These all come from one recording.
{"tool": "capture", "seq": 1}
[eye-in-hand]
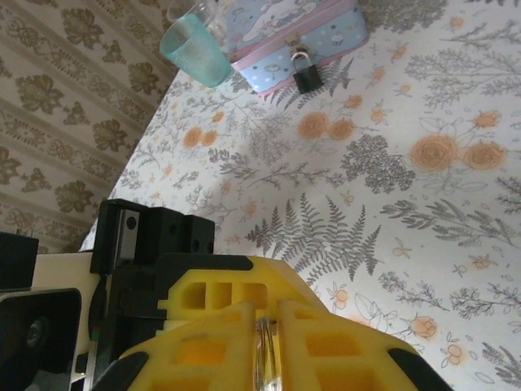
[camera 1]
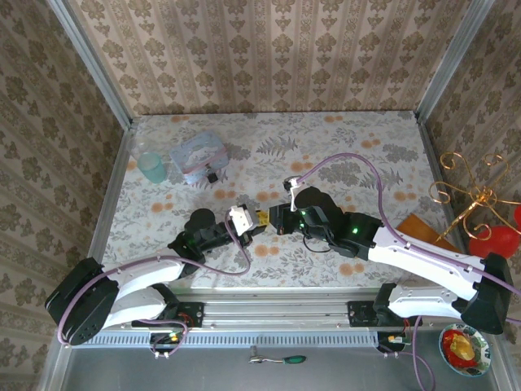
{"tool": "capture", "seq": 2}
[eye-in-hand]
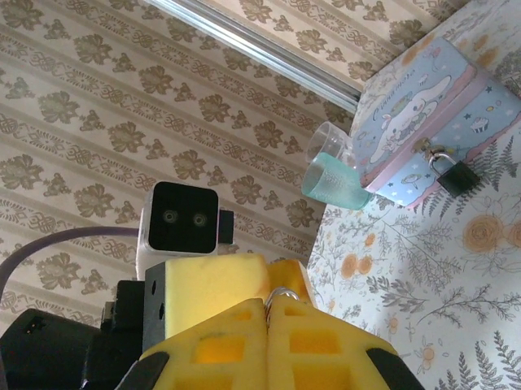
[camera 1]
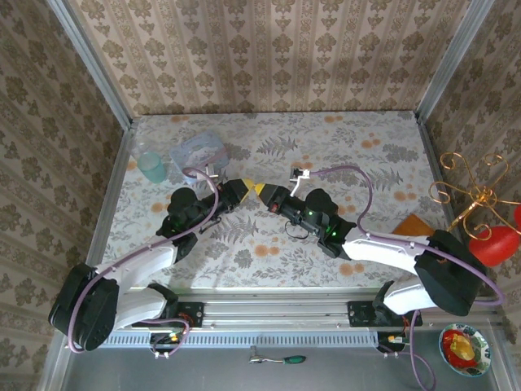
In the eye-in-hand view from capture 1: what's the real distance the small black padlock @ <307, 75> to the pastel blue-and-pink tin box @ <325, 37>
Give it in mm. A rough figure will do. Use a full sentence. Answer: The pastel blue-and-pink tin box @ <325, 37> lies at a distance from the small black padlock @ <307, 75> of about 50 mm.
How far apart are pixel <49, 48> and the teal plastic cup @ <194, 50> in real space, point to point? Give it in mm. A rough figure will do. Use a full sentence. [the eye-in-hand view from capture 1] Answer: Taking depth into account, pixel <49, 48> and the teal plastic cup @ <194, 50> are 272 mm apart.
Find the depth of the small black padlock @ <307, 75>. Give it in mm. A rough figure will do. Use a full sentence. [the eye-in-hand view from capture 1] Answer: The distance between the lens and the small black padlock @ <307, 75> is 411 mm.
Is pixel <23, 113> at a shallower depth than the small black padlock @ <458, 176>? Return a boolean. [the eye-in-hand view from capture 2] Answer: False
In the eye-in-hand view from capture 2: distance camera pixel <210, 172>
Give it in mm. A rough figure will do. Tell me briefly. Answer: The camera sees pixel <210, 172> at a depth of 686 mm.
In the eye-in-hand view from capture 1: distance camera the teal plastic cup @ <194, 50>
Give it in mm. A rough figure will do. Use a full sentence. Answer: By my estimate, the teal plastic cup @ <194, 50> is 473 mm from the camera.
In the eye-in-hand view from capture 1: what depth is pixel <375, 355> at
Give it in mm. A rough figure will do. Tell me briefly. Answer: The range from the camera to pixel <375, 355> is 62 mm.
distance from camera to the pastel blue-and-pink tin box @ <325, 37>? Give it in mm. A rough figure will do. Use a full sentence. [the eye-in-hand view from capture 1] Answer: The pastel blue-and-pink tin box @ <325, 37> appears at a camera distance of 394 mm.
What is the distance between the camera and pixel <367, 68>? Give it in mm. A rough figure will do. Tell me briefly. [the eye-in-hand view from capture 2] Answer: Along the camera's viewing axis, pixel <367, 68> is 714 mm out.
